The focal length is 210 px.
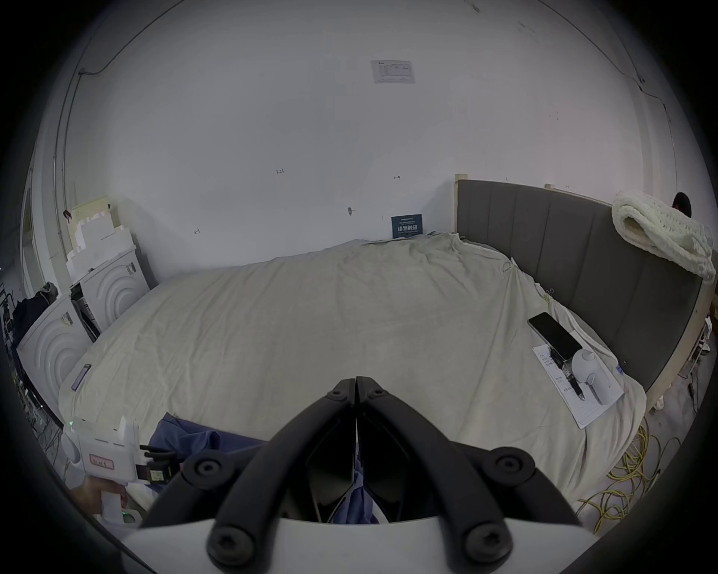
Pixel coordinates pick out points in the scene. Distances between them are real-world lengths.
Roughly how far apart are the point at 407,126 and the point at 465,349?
43.45 inches

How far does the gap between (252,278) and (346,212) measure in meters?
0.59

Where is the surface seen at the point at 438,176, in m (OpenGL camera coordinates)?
(0.442, 0.621, -1.027)

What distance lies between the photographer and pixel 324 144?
0.93 metres

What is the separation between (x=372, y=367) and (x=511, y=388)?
26.8 cm

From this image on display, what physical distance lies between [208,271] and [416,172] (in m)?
1.36

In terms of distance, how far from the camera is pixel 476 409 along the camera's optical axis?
277 millimetres

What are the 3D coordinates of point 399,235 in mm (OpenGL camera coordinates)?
(228, 299, -1181)

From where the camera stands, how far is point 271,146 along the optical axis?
90.1cm

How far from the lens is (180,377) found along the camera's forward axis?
1.245 ft

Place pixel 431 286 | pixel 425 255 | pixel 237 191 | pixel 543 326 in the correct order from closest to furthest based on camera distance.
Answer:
1. pixel 543 326
2. pixel 431 286
3. pixel 425 255
4. pixel 237 191

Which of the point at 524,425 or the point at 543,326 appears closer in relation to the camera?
the point at 524,425

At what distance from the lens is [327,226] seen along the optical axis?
113.4cm

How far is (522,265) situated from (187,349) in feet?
3.53

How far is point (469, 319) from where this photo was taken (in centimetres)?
45.9

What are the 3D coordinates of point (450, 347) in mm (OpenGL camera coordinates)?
(187, -124, -402)

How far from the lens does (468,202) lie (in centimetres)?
87.8

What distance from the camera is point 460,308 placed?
49.7 cm

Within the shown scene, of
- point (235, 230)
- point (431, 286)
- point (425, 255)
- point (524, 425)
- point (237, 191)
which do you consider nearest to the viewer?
point (524, 425)

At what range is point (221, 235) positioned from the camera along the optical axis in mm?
1101

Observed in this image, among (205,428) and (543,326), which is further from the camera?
(543,326)

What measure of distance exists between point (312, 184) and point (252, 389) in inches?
39.36

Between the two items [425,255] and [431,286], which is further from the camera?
[425,255]
